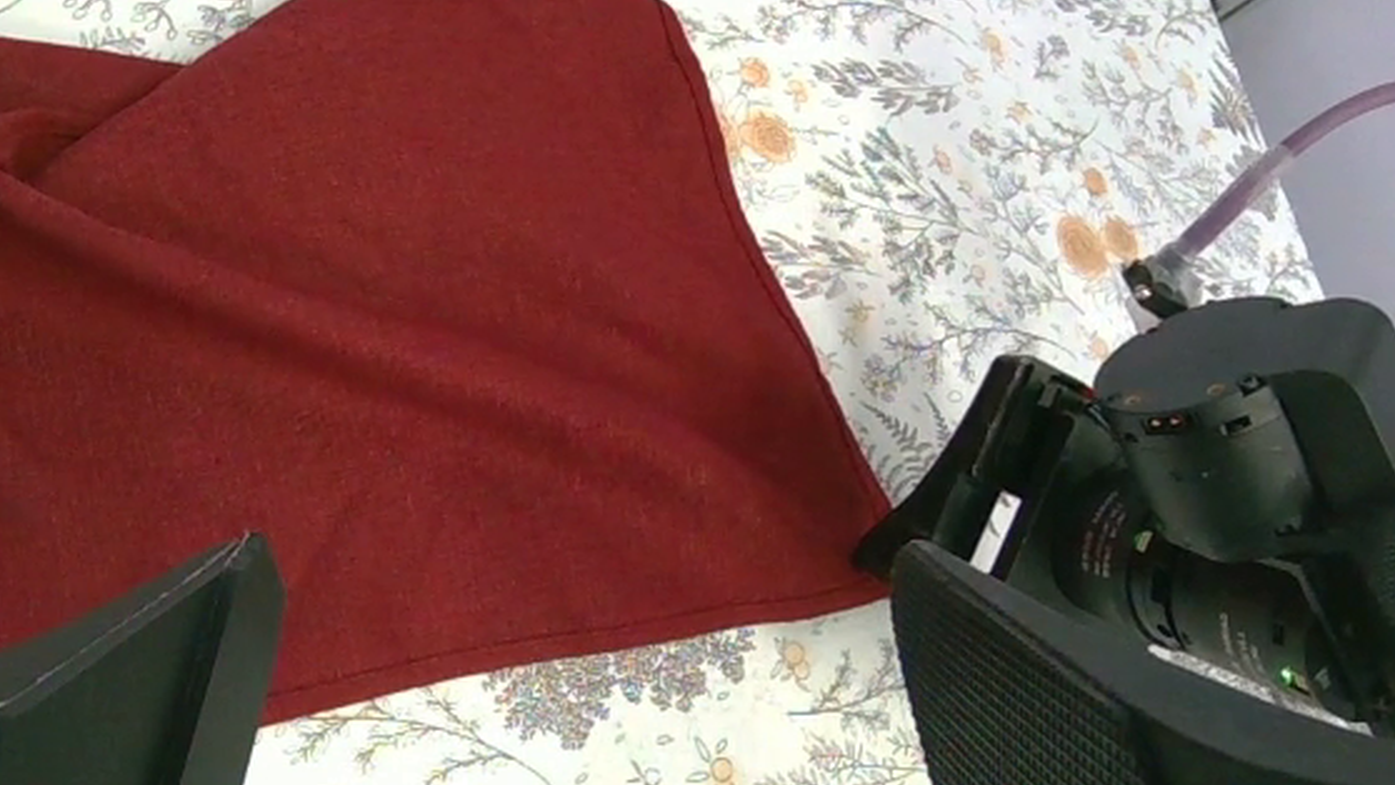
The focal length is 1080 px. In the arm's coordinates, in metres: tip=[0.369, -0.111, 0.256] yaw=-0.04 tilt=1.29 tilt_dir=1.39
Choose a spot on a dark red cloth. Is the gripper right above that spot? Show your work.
Dark red cloth: at (91, 308)
Going straight down, the gripper lands at: (259, 725)
Gap right in the picture ≈ -0.073 m
Gap up in the picture ≈ 0.130 m
Picture right, in the arm's axes = (cos(yaw), sin(yaw)) = (cos(-0.04), sin(-0.04)) = (0.999, -0.040)
Picture up, in the arm's axes = (-sin(yaw), cos(yaw)) = (0.040, 0.999)
Move = gap right × picture right + gap up × picture up = -0.073 × (0.999, -0.040) + 0.130 × (0.040, 0.999) = (-0.068, 0.133) m
Target = tip + move = (0.369, -0.111) + (-0.068, 0.133) = (0.301, 0.022) m
Distance to move = √((-0.068)² + 0.133²) = 0.149 m
Lined up (within 0.02 m)? 0.149 ≥ 0.02, so no
